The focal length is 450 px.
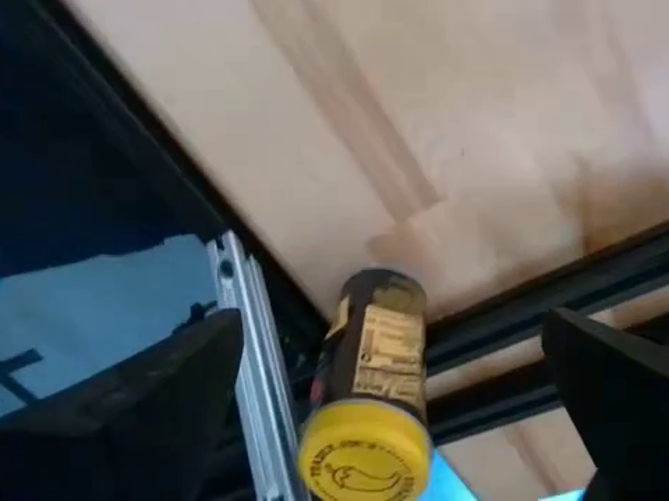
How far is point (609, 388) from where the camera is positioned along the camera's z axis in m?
0.083

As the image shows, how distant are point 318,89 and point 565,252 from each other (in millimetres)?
149

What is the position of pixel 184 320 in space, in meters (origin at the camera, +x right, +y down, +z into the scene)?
(-0.095, 0.045, 0.293)

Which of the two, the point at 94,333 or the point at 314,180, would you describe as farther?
the point at 94,333

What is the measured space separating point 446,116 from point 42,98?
195 mm

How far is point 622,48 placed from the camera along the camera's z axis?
17.6cm

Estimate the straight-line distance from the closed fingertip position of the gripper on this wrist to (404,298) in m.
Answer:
0.128

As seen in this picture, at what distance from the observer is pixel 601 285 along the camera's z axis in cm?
21.8

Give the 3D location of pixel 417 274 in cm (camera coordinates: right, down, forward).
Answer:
(4.6, 1.4, 25.0)

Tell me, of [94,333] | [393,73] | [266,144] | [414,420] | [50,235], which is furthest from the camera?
[94,333]

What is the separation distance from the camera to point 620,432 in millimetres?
80

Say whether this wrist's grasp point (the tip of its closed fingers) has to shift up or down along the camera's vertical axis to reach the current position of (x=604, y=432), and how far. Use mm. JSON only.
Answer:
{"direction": "down", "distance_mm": 17}

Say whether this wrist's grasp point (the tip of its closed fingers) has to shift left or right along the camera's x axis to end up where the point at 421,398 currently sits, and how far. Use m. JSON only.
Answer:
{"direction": "right", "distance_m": 0.020}

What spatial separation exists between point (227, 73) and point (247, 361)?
139 mm

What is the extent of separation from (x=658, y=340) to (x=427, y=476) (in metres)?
0.155

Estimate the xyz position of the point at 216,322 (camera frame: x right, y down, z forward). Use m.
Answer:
(-0.023, 0.014, 0.090)

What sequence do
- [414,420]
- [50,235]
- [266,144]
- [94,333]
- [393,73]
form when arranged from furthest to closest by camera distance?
[94,333]
[50,235]
[266,144]
[393,73]
[414,420]

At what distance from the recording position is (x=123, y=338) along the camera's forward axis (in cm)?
31.2

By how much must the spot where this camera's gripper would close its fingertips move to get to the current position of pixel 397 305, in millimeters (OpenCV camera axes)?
(16, 10, 120)

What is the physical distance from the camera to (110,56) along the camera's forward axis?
0.211m

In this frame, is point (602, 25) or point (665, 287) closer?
point (602, 25)

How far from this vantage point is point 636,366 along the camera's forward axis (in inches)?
2.98

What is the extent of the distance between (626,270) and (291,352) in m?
0.185

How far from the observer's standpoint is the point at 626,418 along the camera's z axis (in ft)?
0.258

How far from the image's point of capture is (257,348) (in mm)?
232

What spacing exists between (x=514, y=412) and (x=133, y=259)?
0.821 ft

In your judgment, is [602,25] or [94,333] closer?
[602,25]
